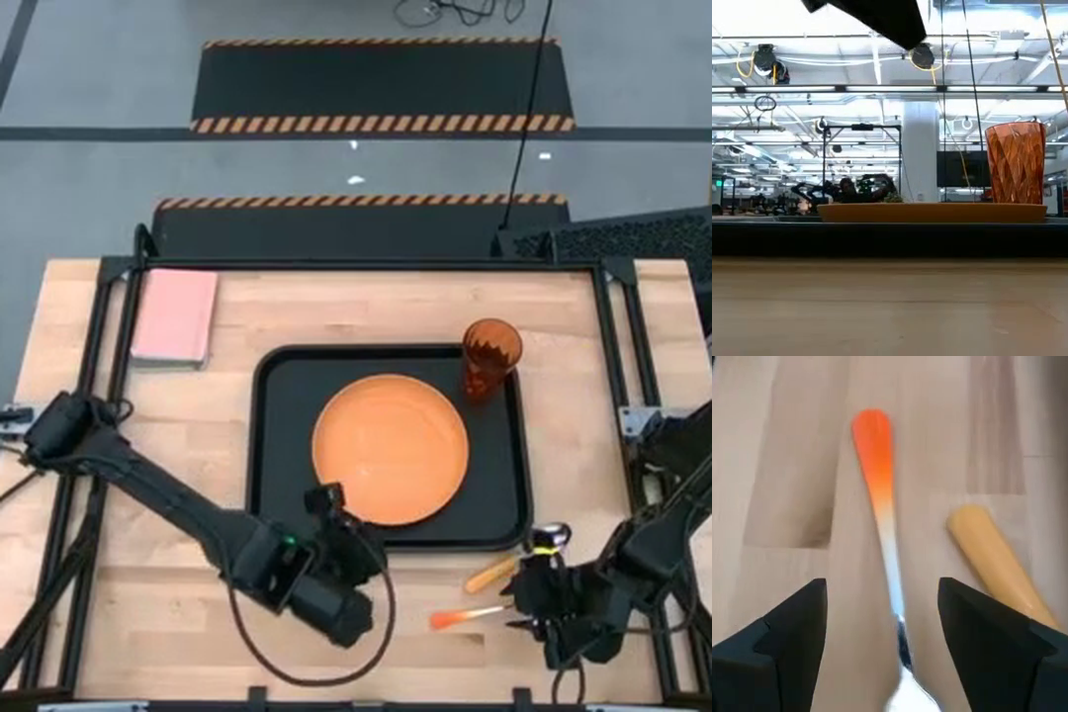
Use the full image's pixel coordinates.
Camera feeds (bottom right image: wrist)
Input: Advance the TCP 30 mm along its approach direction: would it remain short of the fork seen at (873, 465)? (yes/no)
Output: yes
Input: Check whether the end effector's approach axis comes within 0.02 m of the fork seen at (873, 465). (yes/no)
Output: no
